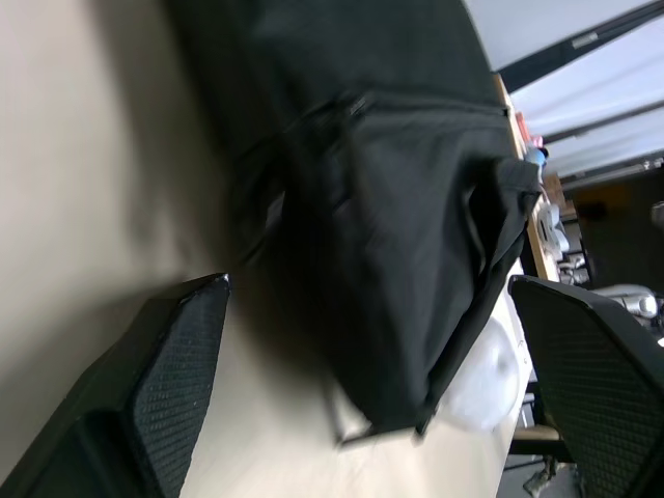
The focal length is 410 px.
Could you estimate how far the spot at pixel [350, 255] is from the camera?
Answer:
About 9.6 cm.
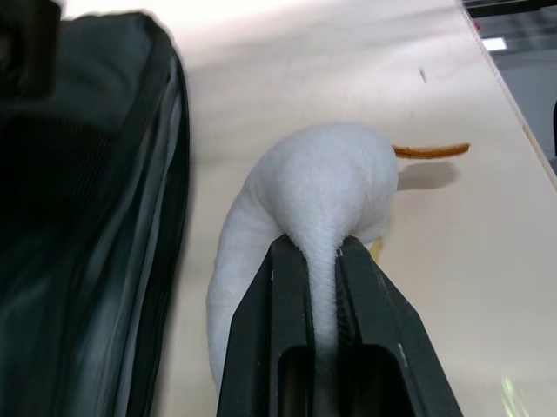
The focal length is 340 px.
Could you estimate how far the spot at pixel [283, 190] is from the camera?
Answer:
About 8.5 cm.
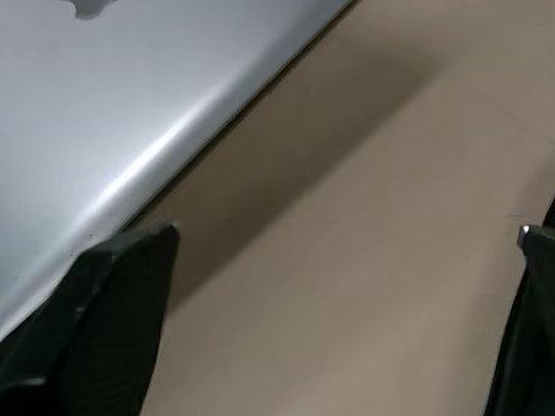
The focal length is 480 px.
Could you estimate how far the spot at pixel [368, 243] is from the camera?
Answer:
About 27.0 cm.
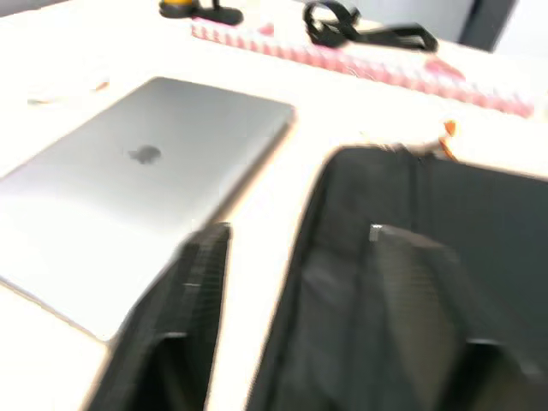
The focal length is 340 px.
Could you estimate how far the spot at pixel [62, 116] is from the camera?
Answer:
About 40.2 cm.
